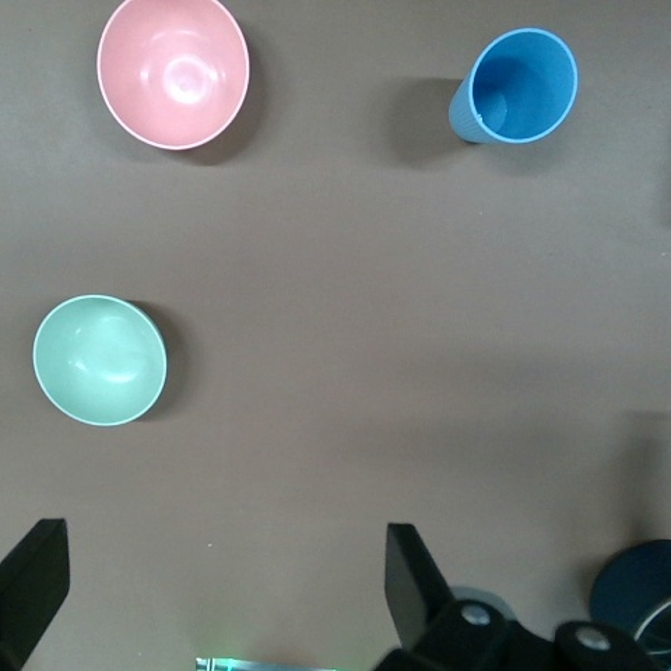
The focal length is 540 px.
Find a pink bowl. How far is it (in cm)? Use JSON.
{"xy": [174, 73], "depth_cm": 51.4}
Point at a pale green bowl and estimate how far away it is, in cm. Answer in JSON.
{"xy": [99, 358], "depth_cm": 58.6}
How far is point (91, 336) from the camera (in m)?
0.58
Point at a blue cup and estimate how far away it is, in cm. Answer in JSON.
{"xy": [512, 87], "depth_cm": 49.5}
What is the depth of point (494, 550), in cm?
61.9
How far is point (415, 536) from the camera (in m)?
0.14
